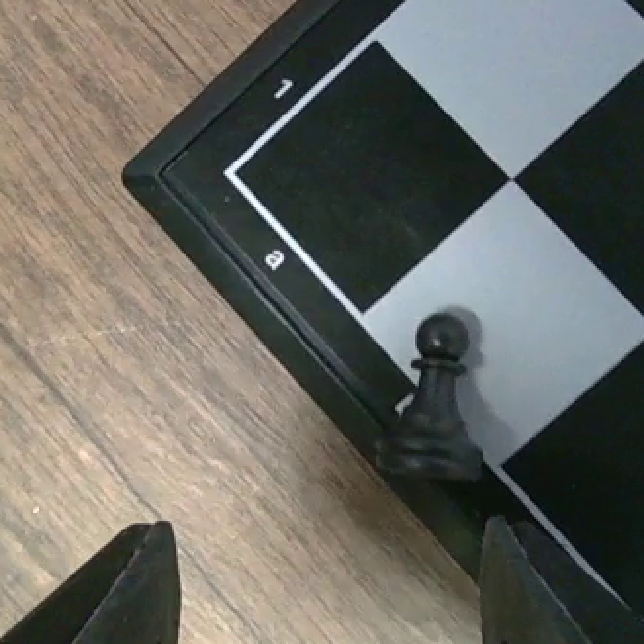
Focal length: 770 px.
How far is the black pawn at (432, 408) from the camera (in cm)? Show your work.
Physical size ≈ 2.5 cm
Edges: (427, 476), (440, 314)
Size in pixels = √((440 − 427)² + (476 − 314)²) = 163 px
Distance = focal length × physical size ÷ size in pixels = 770 × 2.5 ÷ 163 = 11.8 cm
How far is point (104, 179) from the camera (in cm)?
14.7
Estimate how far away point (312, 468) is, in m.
0.140
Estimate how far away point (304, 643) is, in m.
0.140
